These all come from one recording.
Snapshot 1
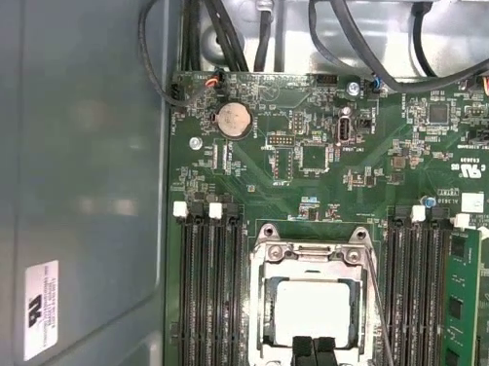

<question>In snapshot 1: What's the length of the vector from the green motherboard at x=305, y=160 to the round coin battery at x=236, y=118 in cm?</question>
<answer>4.8 cm</answer>
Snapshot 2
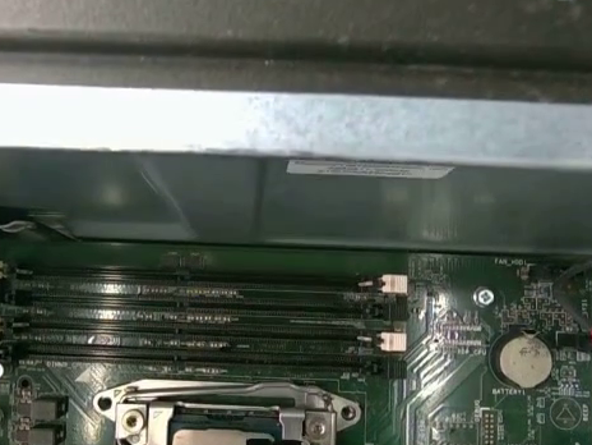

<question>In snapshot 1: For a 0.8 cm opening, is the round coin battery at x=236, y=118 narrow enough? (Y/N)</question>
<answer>N</answer>
